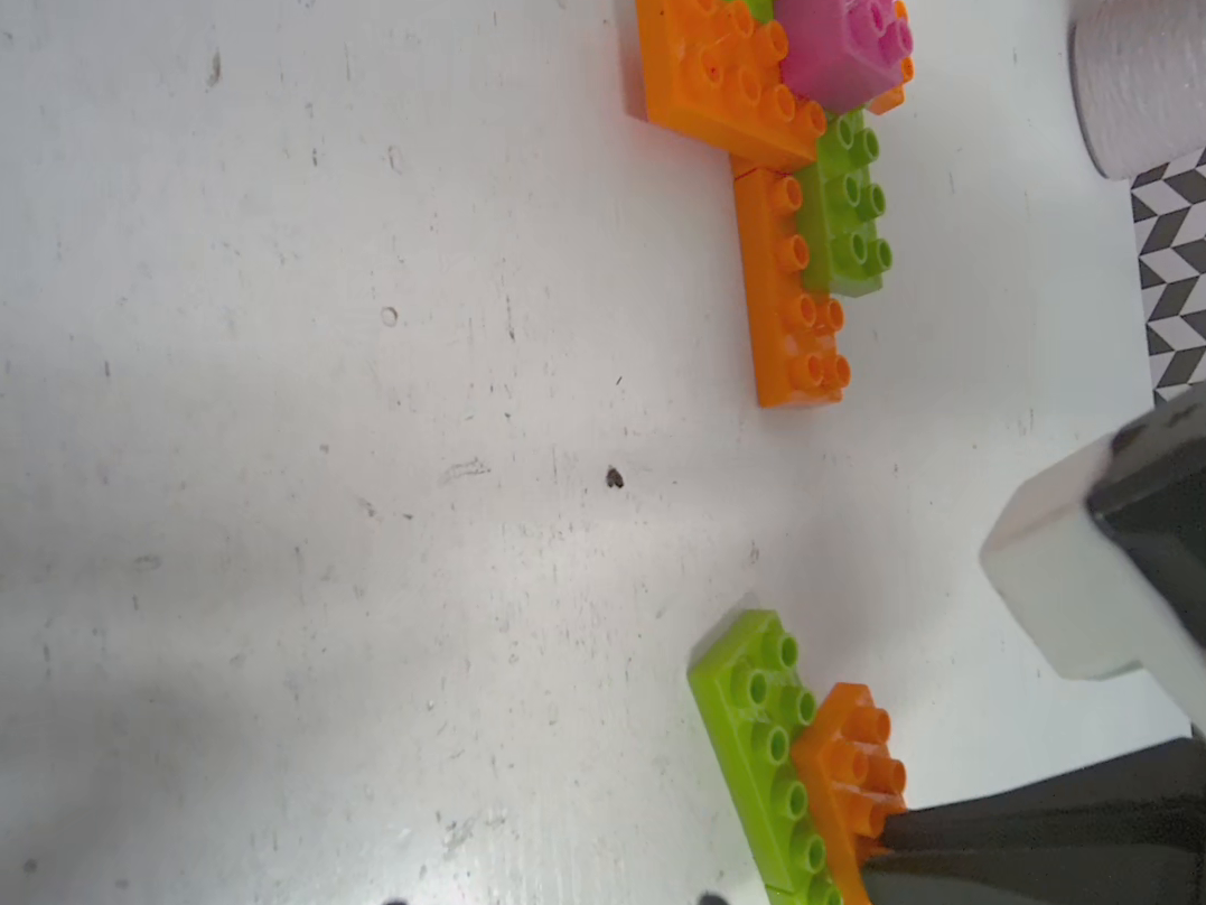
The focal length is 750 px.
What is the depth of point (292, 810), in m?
0.124
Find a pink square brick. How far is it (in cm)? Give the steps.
Position in the image: (843, 17)
Endpoints: (782, 26), (900, 12)
Span in pixels = √((900 - 782)² + (26 - 12)²) = 119 px
Real span ≈ 3.4 cm
Depth = focal length × real span / span in pixels = 750 × 3.4 / 119 = 21.4 cm
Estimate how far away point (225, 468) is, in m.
0.122
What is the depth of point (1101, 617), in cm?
12.2
